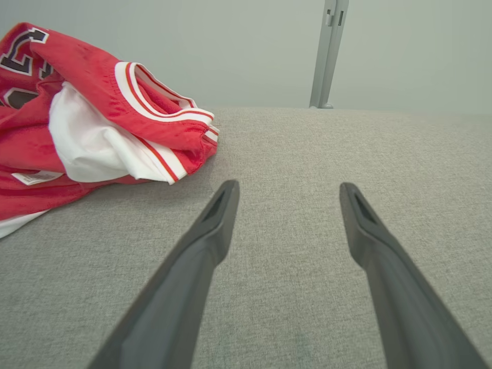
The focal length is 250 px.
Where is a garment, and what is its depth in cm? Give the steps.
Pixel: (78, 126)
Endpoints: (36, 26), (89, 192)
Apparent size = sqrt((89 - 36)^2 + (192 - 26)^2) = 174 px
Real size ≈ 14.7 cm
Distance = focal length * real size / apparent size = 250 * 14.7 / 174 = 21.1 cm
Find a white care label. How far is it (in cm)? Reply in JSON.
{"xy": [41, 177], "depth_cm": 20.0}
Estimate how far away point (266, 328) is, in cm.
16.2
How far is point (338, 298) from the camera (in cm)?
17.9
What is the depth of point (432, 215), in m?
0.24
